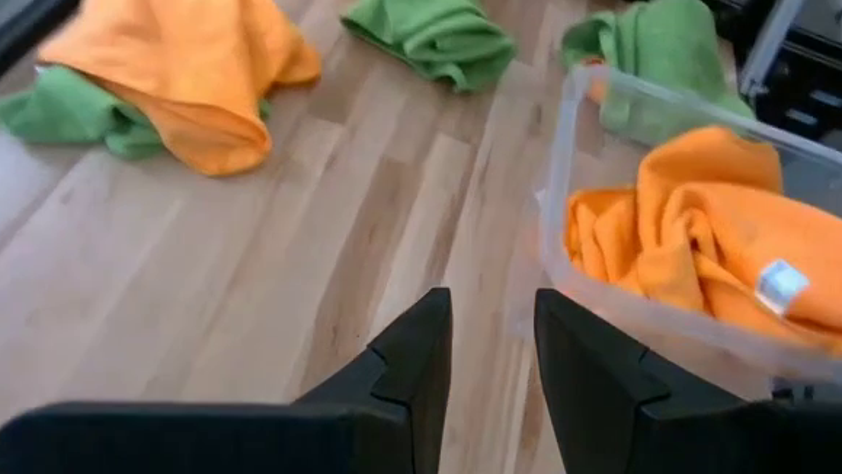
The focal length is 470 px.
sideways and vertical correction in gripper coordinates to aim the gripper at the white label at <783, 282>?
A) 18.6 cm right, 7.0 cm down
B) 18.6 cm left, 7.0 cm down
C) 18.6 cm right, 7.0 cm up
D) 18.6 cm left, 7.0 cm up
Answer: A
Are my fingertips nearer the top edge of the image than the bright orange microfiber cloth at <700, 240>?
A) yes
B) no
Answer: B
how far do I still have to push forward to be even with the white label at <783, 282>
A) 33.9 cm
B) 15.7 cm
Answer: B
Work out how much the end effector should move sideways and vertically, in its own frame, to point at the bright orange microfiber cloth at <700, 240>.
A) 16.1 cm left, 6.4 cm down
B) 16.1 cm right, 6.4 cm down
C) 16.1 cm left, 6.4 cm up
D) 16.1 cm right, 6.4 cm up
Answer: B
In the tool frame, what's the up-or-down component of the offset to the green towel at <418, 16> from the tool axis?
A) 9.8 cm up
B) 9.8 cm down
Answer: A
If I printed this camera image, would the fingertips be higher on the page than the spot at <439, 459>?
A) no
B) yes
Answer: B
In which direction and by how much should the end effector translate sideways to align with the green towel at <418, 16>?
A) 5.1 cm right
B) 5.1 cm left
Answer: B
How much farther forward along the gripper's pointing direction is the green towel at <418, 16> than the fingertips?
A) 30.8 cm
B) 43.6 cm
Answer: B
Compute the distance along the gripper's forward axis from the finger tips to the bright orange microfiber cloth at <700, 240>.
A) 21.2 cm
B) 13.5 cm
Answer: A
